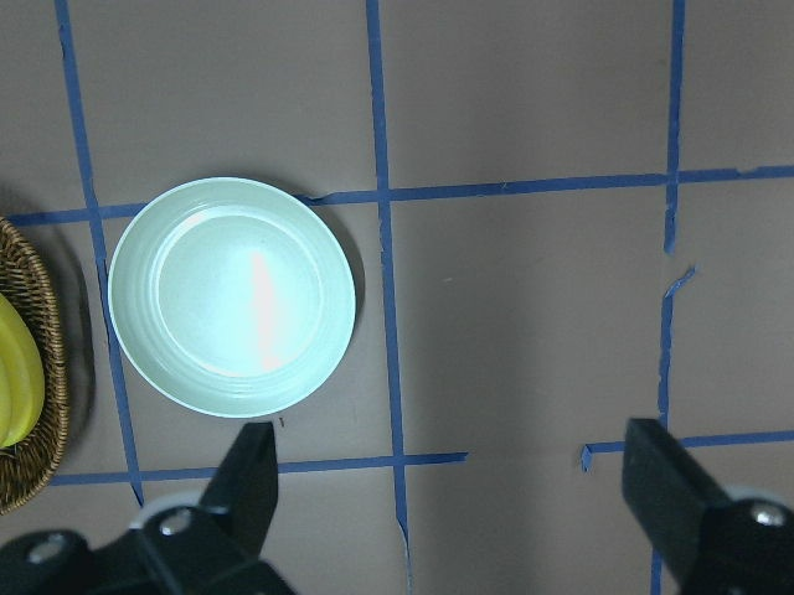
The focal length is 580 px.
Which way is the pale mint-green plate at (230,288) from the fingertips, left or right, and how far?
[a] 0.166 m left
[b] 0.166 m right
[a]
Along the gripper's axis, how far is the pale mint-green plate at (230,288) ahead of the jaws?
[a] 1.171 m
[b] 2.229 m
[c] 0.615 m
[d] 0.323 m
[d]
